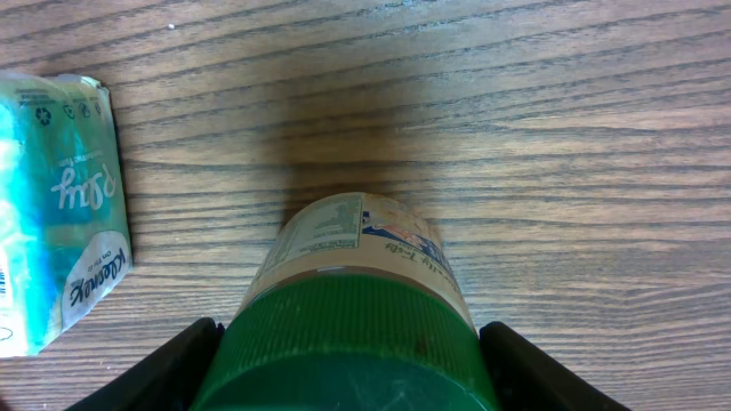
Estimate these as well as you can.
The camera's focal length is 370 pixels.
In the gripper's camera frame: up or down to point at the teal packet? Up
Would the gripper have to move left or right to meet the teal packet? Left
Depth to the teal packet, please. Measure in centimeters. Approximately 10.5 cm
